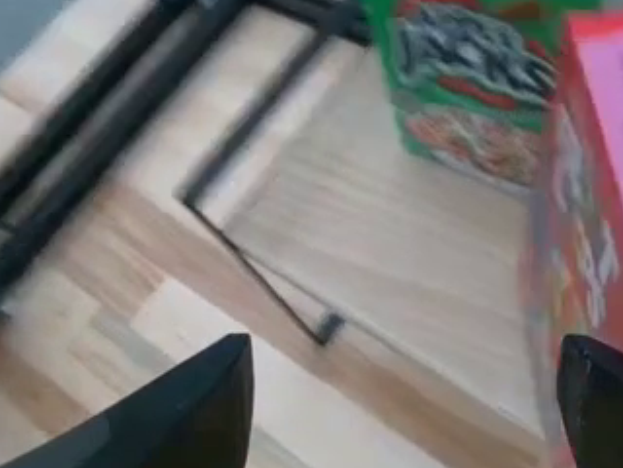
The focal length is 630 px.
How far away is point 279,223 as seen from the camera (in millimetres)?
262

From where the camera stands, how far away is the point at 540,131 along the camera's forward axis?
19.5 cm

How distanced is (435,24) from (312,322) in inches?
9.75

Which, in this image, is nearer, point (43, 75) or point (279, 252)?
point (279, 252)

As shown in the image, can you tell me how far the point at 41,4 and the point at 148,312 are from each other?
197.5cm

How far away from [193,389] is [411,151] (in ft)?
0.63

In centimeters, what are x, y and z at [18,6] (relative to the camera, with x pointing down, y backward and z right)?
(-73.2, -211.4, -94.4)

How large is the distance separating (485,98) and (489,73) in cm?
1.2

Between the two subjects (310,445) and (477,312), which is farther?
(310,445)

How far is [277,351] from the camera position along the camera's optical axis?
396 mm

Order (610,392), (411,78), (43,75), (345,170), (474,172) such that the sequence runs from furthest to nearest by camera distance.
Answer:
1. (43,75)
2. (345,170)
3. (474,172)
4. (411,78)
5. (610,392)

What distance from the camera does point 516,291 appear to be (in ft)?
0.73

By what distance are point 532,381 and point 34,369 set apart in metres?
0.35

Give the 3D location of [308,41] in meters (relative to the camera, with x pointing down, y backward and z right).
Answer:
(-0.077, -0.256, -0.001)

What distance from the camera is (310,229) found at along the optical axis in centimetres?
25.6

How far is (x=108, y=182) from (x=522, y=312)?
371mm

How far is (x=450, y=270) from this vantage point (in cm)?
23.2

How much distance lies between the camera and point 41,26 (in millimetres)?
2027

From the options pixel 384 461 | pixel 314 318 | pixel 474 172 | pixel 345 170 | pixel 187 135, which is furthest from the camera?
pixel 187 135

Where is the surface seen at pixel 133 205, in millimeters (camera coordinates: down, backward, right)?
(-21, -481, -132)

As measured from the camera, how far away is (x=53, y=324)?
0.45m

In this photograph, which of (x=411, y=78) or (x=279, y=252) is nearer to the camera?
(x=411, y=78)

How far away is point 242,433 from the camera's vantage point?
0.10m
